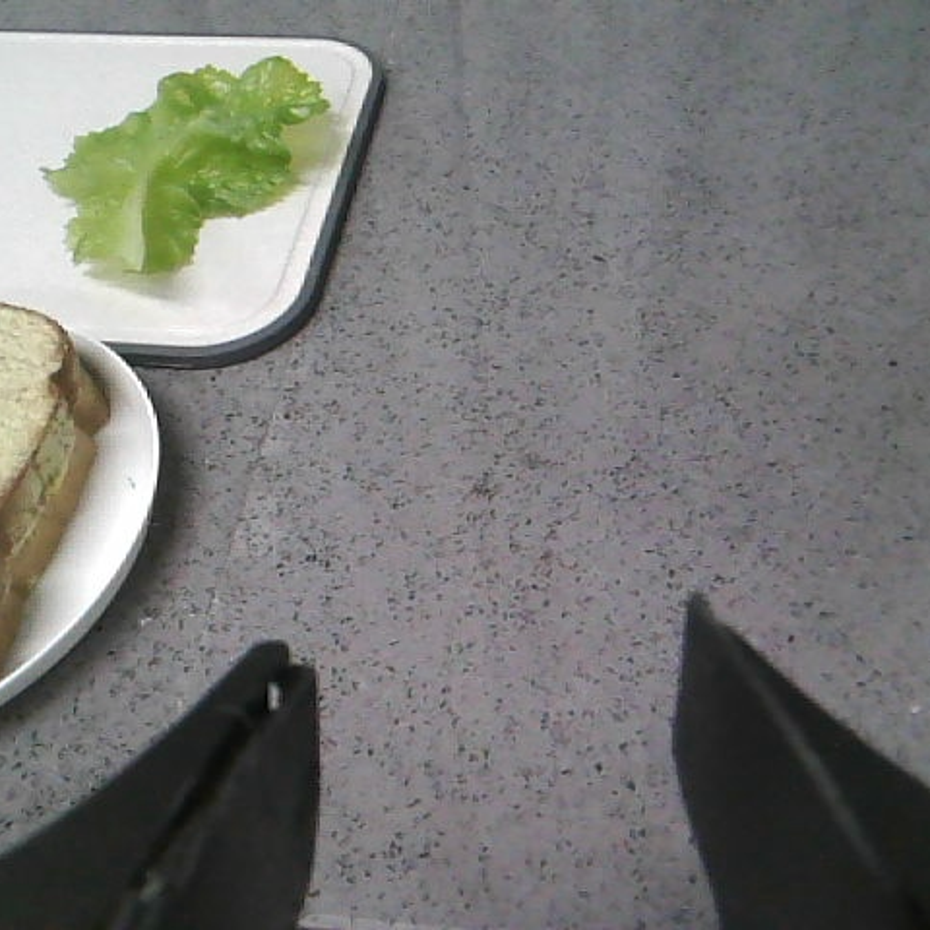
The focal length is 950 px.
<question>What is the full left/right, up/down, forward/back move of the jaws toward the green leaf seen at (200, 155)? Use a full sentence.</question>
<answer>From the current fingertip position, the green leaf seen at (200, 155) is reached by moving 5.1 in to the left, 1.6 in up and 14.0 in forward.</answer>
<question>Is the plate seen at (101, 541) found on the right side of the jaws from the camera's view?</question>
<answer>no</answer>
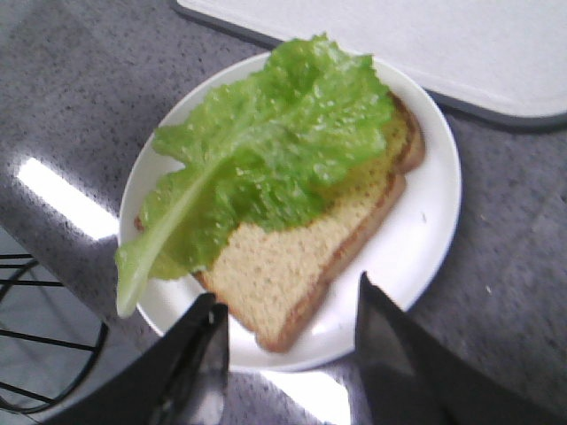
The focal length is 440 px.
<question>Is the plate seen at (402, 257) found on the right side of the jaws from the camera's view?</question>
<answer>yes</answer>
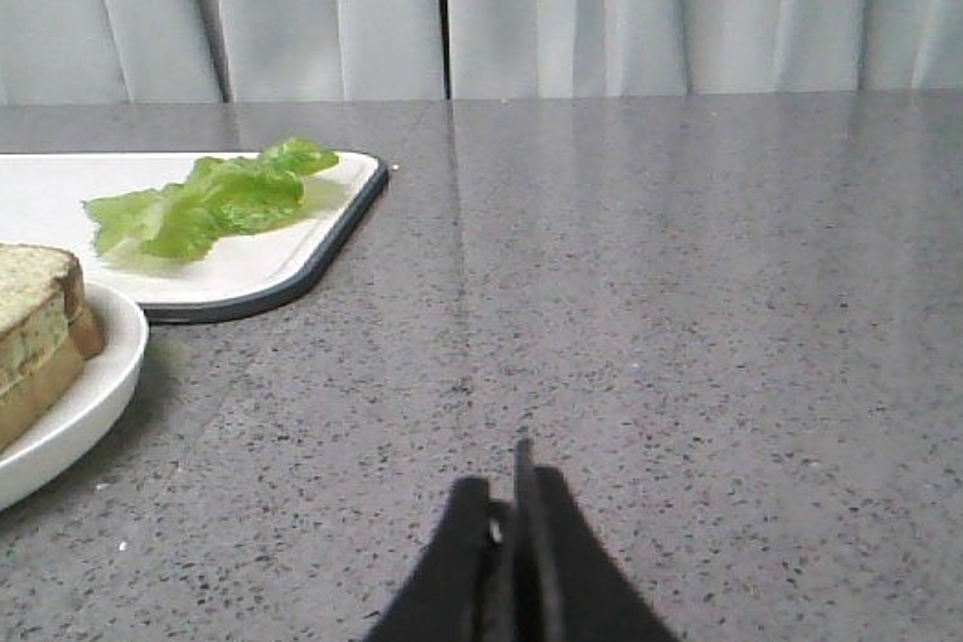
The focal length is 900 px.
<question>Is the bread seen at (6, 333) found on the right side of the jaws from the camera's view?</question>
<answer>no</answer>
